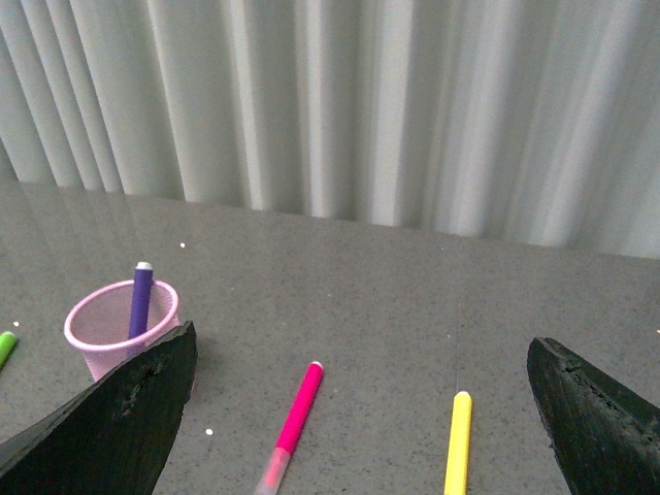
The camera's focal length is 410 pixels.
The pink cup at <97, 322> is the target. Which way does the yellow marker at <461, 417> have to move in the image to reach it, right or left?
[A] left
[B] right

[A]

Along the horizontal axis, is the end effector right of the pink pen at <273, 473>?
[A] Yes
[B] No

[A]

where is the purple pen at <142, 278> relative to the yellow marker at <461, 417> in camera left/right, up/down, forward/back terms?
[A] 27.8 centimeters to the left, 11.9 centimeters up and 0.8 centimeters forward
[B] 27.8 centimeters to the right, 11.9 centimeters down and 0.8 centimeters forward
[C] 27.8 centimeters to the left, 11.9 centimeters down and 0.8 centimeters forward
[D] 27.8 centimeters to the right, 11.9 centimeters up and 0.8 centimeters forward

[A]

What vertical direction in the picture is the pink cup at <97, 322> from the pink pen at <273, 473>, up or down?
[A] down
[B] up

[B]

